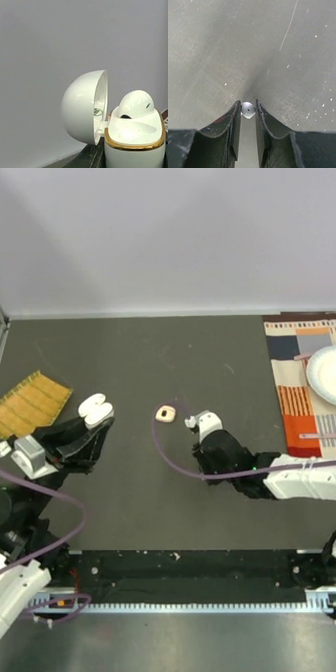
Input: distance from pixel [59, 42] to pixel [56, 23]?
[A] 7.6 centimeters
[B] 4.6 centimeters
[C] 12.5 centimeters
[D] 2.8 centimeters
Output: [B] 4.6 centimeters
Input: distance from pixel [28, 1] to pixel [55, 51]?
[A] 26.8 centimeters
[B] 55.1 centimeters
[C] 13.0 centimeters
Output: [C] 13.0 centimeters
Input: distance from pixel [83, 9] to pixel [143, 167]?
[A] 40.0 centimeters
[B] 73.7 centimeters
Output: [B] 73.7 centimeters
